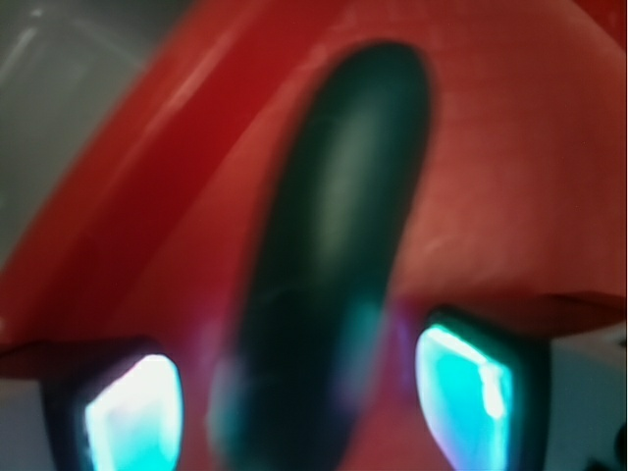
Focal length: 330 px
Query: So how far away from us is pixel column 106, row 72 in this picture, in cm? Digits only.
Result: 9.9
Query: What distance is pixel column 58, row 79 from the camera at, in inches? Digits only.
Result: 3.9
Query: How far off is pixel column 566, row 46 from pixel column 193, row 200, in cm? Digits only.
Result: 12.4
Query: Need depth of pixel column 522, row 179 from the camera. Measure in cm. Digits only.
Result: 9.0
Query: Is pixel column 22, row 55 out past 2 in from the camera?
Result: Yes.
